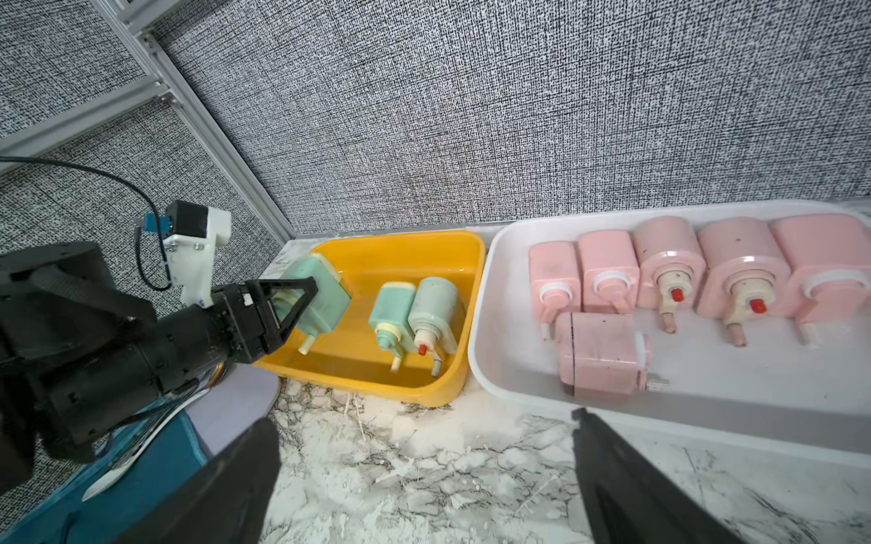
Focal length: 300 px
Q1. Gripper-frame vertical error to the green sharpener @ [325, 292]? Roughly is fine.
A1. Down 10 cm

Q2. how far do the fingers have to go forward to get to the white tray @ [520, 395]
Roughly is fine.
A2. 14 cm

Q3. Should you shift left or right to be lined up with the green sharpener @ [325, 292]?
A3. Left

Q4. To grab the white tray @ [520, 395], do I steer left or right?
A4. Right

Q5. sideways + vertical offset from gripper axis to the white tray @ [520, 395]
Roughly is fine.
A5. Right 9 cm; down 14 cm

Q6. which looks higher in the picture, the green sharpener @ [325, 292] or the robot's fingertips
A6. The green sharpener @ [325, 292]

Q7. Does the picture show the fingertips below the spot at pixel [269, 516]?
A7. No

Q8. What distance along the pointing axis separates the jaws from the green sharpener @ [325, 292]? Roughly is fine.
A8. 24 cm

